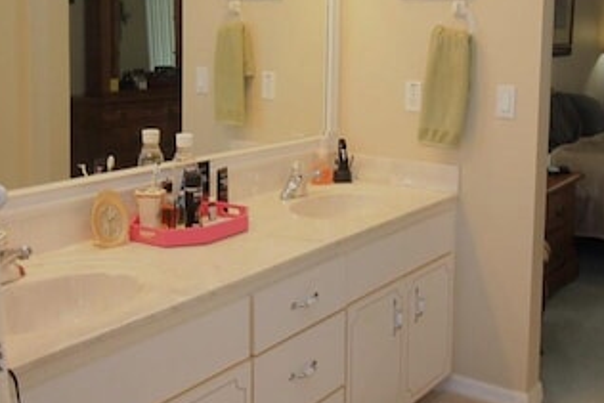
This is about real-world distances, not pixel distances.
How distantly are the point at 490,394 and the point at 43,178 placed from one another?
6.18 ft

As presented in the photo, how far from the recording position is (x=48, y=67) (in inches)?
85.7

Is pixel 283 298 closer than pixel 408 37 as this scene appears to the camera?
Yes

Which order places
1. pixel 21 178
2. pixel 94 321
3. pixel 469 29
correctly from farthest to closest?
pixel 469 29
pixel 21 178
pixel 94 321

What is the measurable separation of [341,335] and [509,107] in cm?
106

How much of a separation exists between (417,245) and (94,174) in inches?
45.4

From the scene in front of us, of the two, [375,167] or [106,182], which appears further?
[375,167]

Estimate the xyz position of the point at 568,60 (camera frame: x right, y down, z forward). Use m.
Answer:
(2.25, -1.19, 6.57)

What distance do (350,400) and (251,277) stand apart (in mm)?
720

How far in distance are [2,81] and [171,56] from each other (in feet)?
1.99

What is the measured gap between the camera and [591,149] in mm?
4950

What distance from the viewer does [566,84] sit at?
6.59m

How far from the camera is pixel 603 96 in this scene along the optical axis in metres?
7.25

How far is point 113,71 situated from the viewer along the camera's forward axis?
2.34 m

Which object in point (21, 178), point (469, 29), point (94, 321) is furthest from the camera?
point (469, 29)

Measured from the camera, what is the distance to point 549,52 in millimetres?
2880

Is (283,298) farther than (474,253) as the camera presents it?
No

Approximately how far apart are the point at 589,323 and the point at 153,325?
110 inches

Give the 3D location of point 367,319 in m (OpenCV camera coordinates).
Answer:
(0.21, 0.37, 2.60)

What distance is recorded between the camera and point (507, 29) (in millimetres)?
2840

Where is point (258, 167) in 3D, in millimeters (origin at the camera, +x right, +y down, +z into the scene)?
(-151, -126, 2913)

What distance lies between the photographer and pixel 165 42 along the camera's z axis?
2519 millimetres

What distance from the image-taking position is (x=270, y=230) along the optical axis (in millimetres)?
2464
